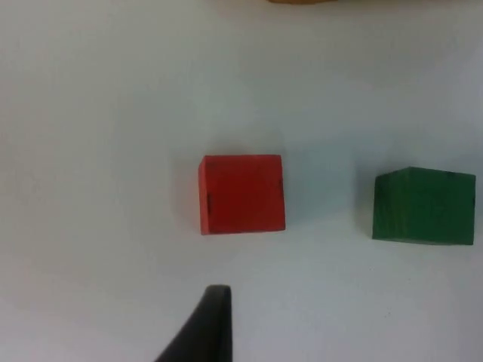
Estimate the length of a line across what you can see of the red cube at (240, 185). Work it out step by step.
True size: about 4.8 cm
Opposite edges: (239, 155), (243, 231)
Size in the image = sqrt((243 - 239)^2 + (231 - 155)^2) = 76 px
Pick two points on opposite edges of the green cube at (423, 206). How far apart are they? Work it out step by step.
True size: about 4.9 cm
Opposite edges: (422, 243), (426, 169)
Size in the image = sqrt((426 - 422)^2 + (243 - 169)^2) = 74 px
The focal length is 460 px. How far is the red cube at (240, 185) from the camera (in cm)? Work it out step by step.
Distance = focal length * true size / size in the image = 460 * 4.8 / 76 = 29.1 cm
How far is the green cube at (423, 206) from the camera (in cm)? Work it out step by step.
Distance = focal length * true size / size in the image = 460 * 4.9 / 74 = 30.5 cm
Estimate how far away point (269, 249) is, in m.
0.335
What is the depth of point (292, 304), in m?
0.334
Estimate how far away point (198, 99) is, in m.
0.337
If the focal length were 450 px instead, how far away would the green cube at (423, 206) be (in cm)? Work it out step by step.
Distance = focal length * true size / size in the image = 450 * 4.9 / 74 = 29.8 cm
